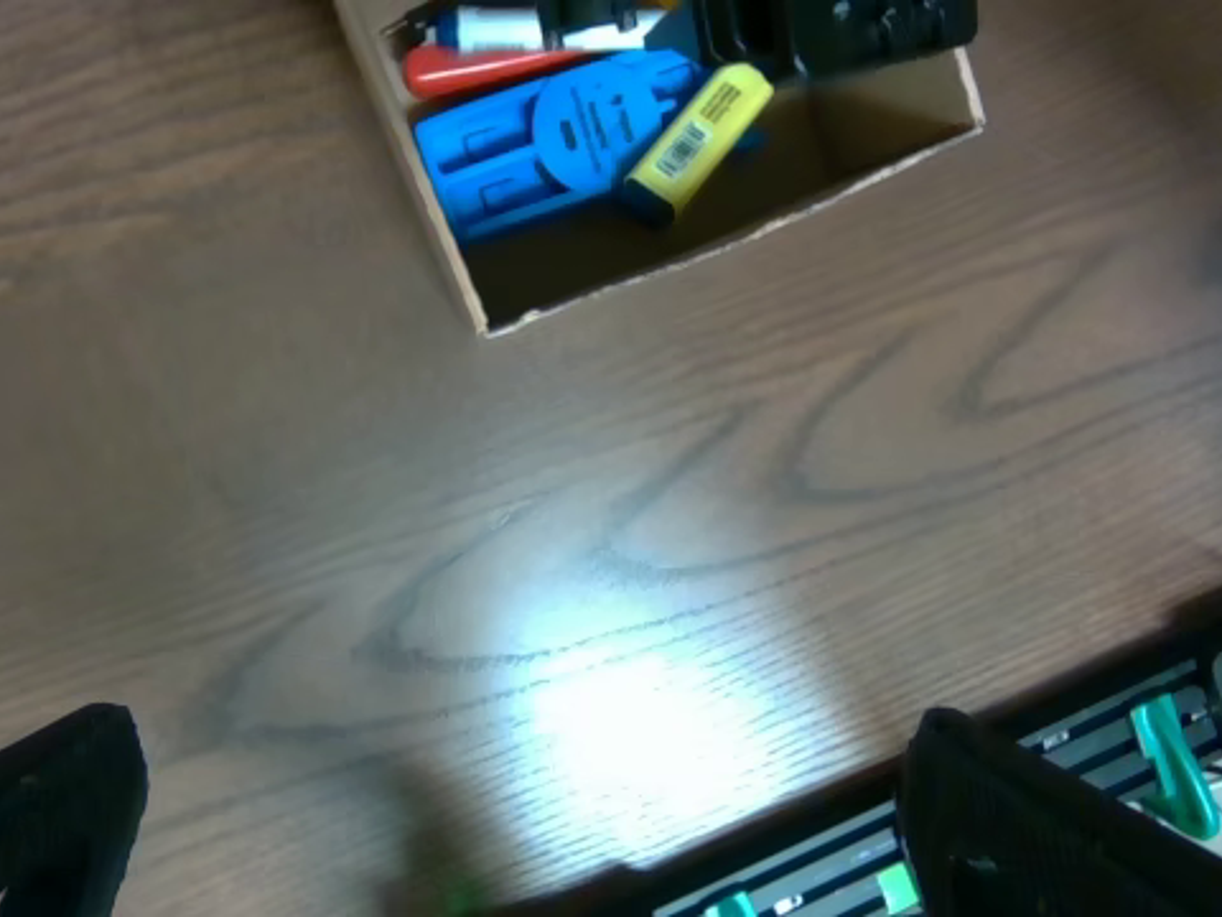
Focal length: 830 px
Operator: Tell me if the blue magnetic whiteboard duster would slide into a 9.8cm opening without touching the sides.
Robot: yep
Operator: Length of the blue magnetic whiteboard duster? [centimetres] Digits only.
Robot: 11.6
